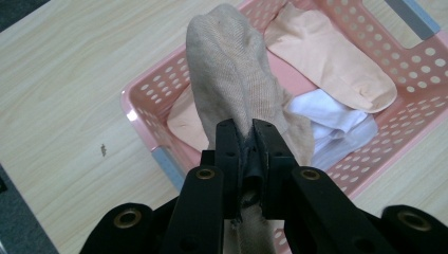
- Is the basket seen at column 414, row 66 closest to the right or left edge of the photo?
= right
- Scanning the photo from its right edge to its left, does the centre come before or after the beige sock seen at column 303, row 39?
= after
